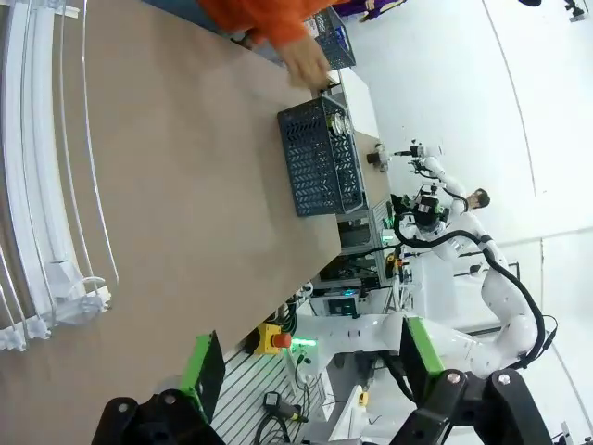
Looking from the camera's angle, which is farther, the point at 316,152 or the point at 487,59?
the point at 487,59

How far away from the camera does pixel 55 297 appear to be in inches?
10.58

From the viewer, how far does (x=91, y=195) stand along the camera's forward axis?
332 mm

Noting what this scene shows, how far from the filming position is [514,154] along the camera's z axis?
3404mm

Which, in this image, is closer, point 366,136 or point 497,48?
point 366,136

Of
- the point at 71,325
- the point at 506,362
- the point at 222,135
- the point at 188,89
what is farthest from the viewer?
the point at 506,362

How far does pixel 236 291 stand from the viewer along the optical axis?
580 millimetres

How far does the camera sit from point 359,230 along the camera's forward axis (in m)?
3.018

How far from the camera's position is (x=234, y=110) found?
2.097 ft

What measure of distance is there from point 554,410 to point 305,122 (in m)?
3.157

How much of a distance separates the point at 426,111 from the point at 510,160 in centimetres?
121.0

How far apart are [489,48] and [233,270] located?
4490 mm

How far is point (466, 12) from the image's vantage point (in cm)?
335.5

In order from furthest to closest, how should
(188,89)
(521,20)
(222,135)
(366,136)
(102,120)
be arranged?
(521,20), (366,136), (222,135), (188,89), (102,120)

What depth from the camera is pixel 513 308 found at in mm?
759

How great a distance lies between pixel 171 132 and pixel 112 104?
0.116 m

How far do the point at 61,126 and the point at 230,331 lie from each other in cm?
40.6

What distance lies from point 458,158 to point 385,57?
1620 millimetres

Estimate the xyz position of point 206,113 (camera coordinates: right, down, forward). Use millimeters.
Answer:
(-173, -226, 553)

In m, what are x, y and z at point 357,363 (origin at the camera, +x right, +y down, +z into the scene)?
(0.677, 1.551, 3.979)

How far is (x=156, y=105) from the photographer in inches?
17.26

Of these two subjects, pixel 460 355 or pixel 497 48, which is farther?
pixel 497 48

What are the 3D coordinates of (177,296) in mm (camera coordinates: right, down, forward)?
(-178, 79, 446)
